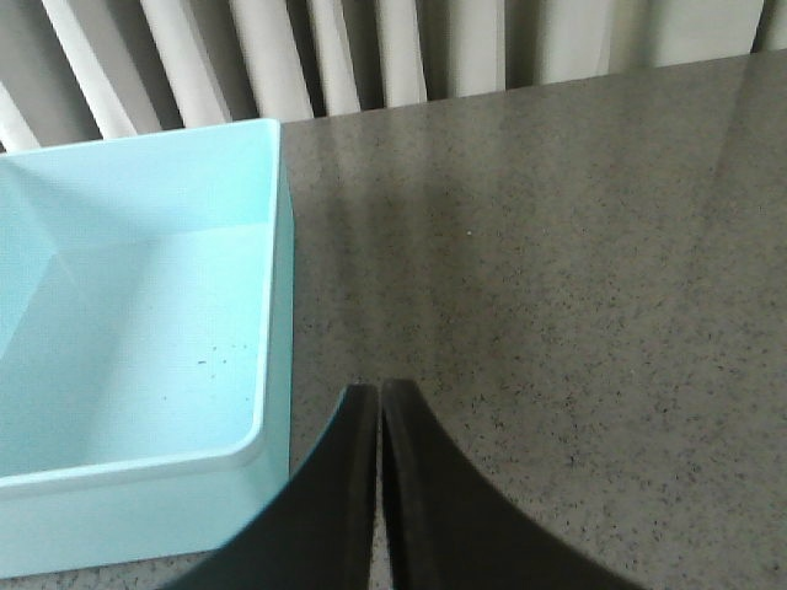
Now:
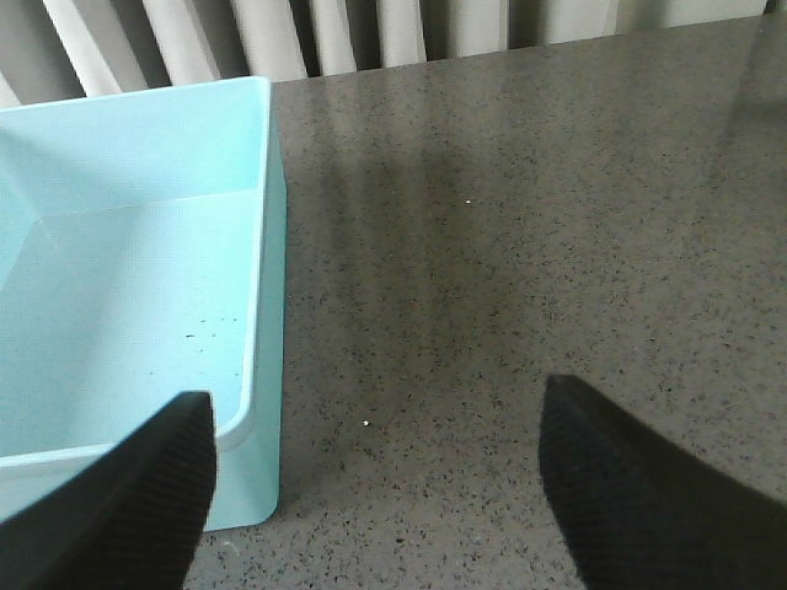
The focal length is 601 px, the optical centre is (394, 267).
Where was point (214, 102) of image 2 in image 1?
[226, 141]
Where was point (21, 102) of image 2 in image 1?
[41, 144]
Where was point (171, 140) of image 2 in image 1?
[185, 177]
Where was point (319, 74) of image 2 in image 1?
[324, 114]
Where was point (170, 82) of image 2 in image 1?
[183, 124]
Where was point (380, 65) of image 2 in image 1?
[383, 105]
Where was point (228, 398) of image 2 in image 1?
[238, 421]
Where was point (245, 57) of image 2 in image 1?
[254, 98]
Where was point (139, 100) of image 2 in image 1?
[154, 141]
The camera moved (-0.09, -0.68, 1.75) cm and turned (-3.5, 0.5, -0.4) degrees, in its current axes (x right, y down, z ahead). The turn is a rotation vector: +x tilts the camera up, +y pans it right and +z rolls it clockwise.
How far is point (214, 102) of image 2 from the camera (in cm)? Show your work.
Same point in image 1: (226, 141)
Lens distortion: small
Corrected for the turn = (226, 141) rotated by (3.5, -0.5, 0.4) degrees = (219, 101)
Disparity in x = 219 - 214 = 5 px, too small to triangulate
Estimated depth ≈ 47.4 cm
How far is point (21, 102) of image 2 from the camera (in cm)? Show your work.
Same point in image 1: (41, 144)
Lens distortion: small
Corrected for the turn = (41, 144) rotated by (3.5, -0.5, 0.4) degrees = (30, 102)
Disparity in x = 30 - 21 = 9 px, too small to triangulate
Estimated depth ≈ 64.2 cm
